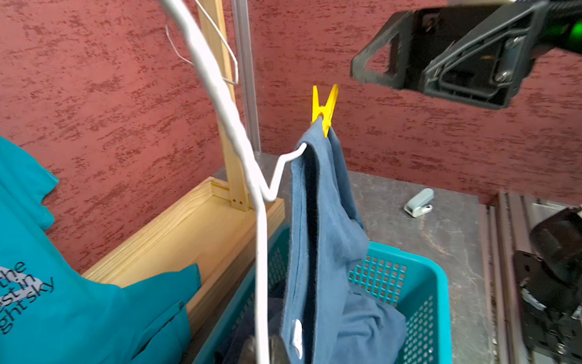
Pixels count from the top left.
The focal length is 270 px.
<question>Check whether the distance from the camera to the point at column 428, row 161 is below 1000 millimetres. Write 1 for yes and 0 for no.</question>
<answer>1</answer>
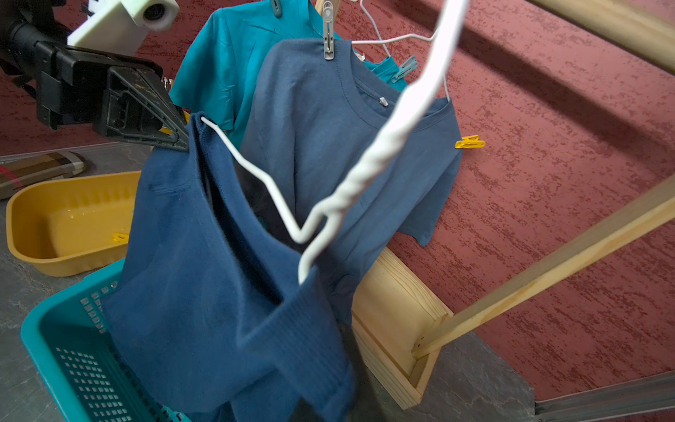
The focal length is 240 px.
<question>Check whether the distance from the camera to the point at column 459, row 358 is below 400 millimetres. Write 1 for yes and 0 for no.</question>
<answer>0</answer>
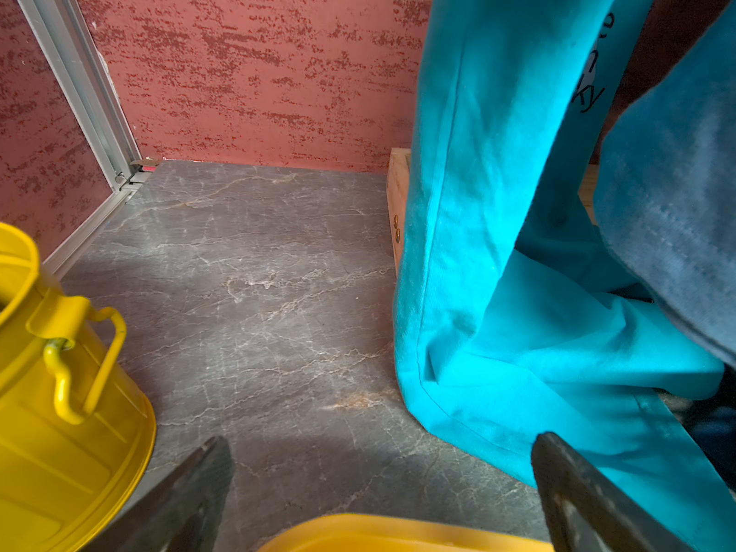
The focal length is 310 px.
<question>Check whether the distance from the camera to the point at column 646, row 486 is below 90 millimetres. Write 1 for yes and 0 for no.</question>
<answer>0</answer>
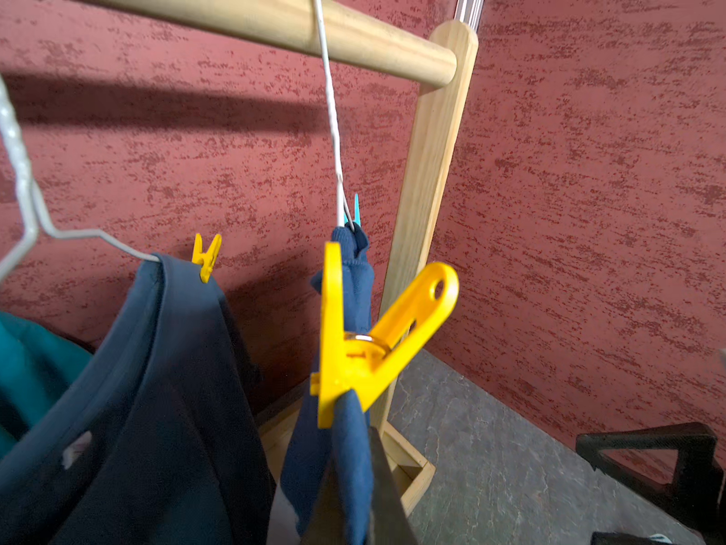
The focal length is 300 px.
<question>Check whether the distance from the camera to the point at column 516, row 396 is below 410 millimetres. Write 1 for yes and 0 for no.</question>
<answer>0</answer>
